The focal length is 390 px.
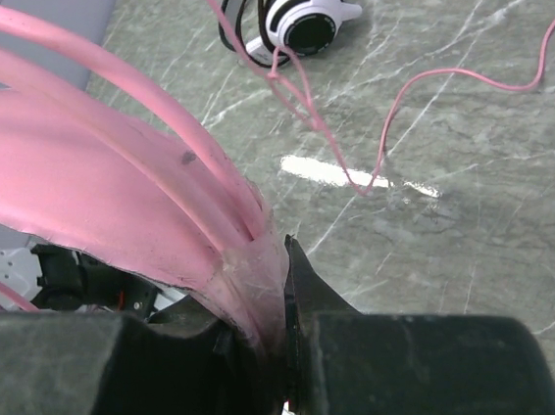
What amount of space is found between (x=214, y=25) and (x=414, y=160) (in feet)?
1.361

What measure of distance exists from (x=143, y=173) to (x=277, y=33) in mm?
439

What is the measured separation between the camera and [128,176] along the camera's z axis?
8.3cm

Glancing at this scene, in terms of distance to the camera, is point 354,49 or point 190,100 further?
point 190,100

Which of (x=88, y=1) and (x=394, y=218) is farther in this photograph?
(x=88, y=1)

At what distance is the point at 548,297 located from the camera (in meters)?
0.349

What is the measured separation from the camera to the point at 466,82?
0.416 meters

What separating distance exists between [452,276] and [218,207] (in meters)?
0.369

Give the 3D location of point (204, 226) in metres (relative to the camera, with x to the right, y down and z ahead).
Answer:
(-0.015, 0.004, 0.082)

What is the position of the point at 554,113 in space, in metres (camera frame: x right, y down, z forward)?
(0.273, -0.093, 0.368)

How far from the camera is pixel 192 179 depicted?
0.278 ft

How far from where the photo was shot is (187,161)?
0.086 metres

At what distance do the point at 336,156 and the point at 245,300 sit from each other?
411 millimetres

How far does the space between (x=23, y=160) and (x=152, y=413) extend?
0.229 ft

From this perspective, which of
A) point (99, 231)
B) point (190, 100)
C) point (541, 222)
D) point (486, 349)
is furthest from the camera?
point (190, 100)

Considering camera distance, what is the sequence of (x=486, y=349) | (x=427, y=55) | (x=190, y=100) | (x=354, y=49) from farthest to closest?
(x=190, y=100) → (x=354, y=49) → (x=427, y=55) → (x=486, y=349)

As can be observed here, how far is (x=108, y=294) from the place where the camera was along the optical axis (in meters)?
0.605

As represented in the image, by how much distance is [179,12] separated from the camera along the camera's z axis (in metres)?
0.689

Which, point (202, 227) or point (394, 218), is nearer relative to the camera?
point (202, 227)

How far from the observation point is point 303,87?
0.526 metres

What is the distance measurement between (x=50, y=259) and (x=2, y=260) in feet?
0.195

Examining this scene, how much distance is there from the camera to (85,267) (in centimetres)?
60.1

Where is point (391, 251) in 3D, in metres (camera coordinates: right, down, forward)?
(0.128, 0.049, 0.429)
